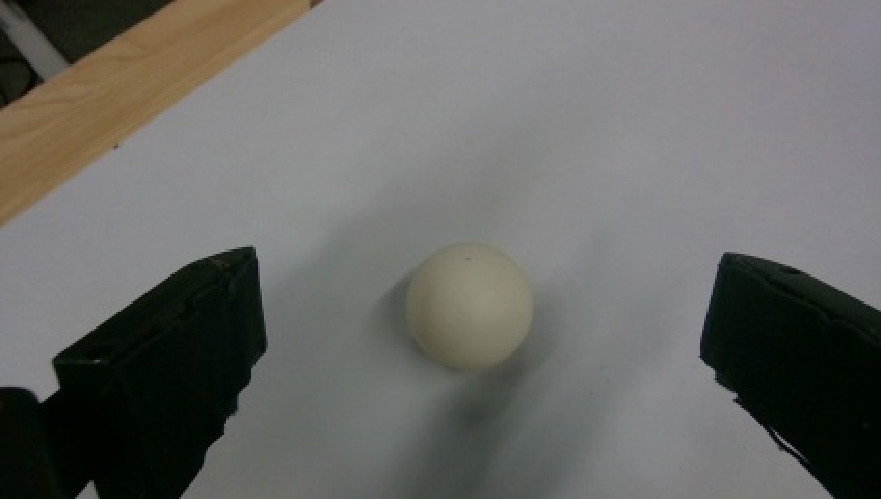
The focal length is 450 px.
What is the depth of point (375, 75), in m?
0.21
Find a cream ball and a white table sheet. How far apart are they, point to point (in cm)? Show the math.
Cream ball: pixel (472, 306), depth ≈ 12.8 cm
White table sheet: pixel (626, 125), depth ≈ 19.5 cm
Difference in the image plane ≈ 10.0 cm
Depth difference = 19.5 - 12.8 = 6.7 cm
Straight-line distance = √(difference in the image plane² + depth difference²) = √(10.0² + 6.7²) = 12.0 cm
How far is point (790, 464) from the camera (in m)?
0.14
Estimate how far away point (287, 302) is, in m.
0.17
